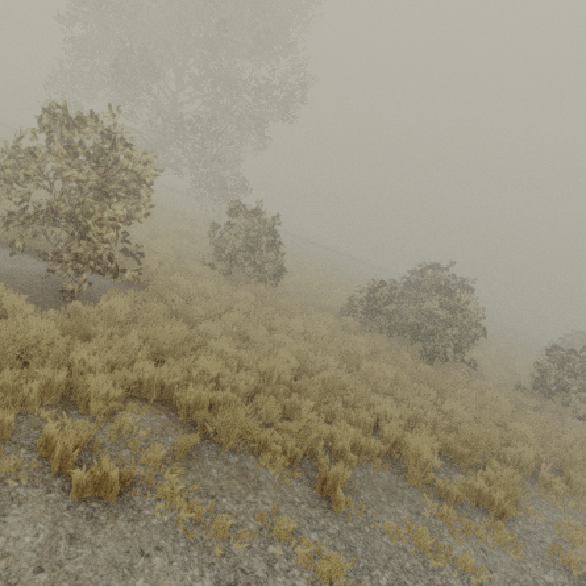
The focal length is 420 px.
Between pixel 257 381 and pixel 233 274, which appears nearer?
pixel 257 381

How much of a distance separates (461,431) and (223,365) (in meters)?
4.76

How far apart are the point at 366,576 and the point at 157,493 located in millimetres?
2285

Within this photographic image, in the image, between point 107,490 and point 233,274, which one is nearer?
point 107,490

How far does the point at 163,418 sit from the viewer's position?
5.75 meters

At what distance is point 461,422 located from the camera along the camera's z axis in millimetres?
9957

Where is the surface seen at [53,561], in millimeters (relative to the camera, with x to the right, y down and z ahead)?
(-1824, 2020, 3383)

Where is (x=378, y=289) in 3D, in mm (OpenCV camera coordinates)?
(3209, -211, 15961)

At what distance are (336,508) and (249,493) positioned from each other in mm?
1104

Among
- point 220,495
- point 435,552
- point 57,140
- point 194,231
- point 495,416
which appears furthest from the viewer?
point 194,231

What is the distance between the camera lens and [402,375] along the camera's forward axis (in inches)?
424

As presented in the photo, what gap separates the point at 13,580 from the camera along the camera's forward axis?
3.15 meters

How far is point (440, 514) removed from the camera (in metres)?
6.11

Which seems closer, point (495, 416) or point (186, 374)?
point (186, 374)

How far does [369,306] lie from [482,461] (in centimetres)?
752

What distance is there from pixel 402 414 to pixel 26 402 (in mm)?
6733

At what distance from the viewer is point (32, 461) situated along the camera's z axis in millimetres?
4158

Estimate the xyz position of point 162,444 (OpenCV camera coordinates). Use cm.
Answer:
(-156, 178, 519)

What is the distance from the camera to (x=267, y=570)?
13.6 feet

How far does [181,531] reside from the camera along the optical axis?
4.14m

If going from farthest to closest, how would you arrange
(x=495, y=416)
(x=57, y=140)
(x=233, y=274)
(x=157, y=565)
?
(x=233, y=274), (x=495, y=416), (x=57, y=140), (x=157, y=565)

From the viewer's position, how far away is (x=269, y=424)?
22.2 feet

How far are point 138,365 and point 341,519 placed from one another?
3.41 meters
